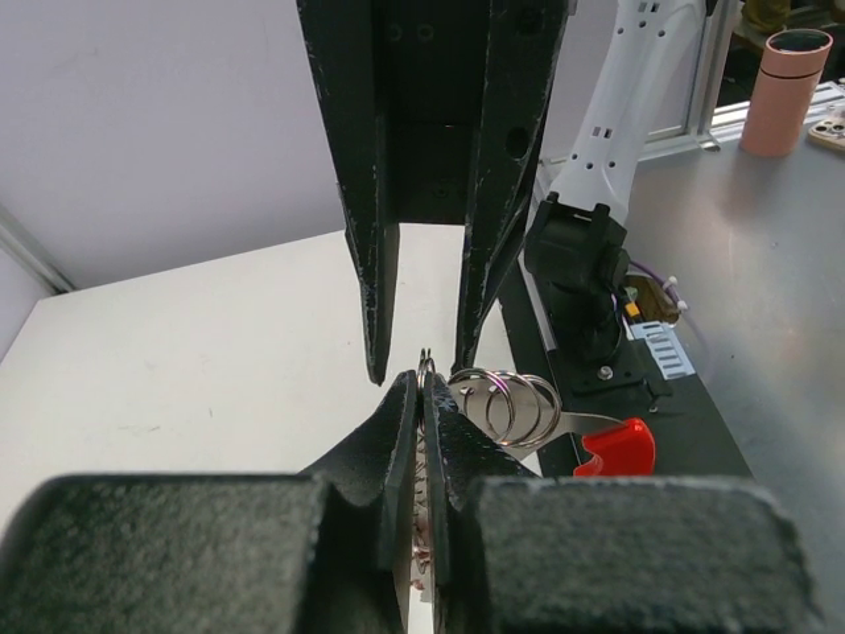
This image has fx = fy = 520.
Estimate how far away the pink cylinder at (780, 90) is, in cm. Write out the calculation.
Actual size ~ 6.5 cm
Edges: (756, 82), (809, 100)
Size in the image = sqrt((809 - 756)**2 + (100 - 82)**2) = 56 px
Depth = focal length * actual size / size in the image = 520 * 6.5 / 56 = 60.4 cm
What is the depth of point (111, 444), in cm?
58.1
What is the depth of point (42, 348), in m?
0.72
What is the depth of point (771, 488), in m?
0.41
